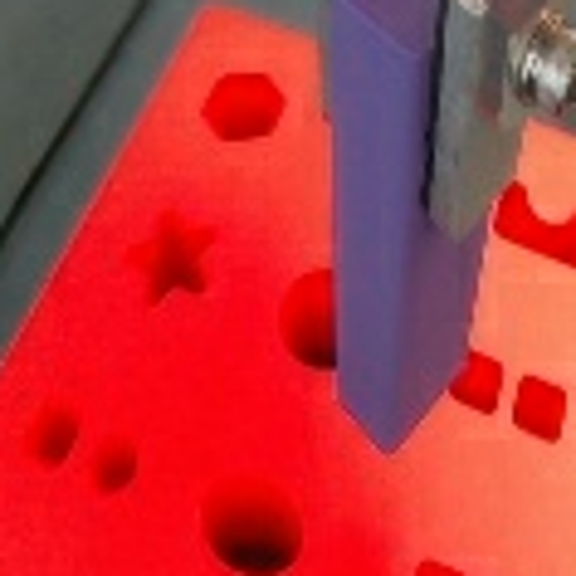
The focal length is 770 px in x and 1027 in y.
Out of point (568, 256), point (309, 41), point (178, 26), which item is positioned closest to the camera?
point (568, 256)

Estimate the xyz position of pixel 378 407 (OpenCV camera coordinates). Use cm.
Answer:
(2.1, 2.1, 17.7)

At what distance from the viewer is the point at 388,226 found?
0.465 ft

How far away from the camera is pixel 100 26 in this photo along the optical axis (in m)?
0.443

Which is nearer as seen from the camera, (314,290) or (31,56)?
(314,290)

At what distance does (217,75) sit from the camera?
36.4 centimetres

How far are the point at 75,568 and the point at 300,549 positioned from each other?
0.248 ft

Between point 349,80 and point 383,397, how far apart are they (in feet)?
0.207

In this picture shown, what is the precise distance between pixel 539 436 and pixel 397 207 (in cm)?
19.2

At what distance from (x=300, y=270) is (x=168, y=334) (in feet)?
0.181

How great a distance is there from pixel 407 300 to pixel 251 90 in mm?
234

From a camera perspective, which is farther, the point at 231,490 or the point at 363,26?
the point at 231,490

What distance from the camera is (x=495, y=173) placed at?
5.12 inches

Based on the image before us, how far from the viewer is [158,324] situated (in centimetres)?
30.4

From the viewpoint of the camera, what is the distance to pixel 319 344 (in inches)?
13.24

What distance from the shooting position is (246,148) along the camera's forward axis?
0.342 metres

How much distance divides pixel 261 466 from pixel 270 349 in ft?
0.121

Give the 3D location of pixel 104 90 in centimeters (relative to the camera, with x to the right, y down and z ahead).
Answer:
(-10.0, -8.2, 43.3)

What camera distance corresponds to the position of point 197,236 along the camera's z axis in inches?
12.85

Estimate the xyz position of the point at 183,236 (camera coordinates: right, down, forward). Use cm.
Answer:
(-4.3, -1.6, 32.8)

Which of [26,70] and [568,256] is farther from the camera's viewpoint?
[26,70]

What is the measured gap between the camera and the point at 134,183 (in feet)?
1.101

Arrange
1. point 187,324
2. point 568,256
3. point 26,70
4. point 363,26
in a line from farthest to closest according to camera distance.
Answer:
1. point 26,70
2. point 568,256
3. point 187,324
4. point 363,26
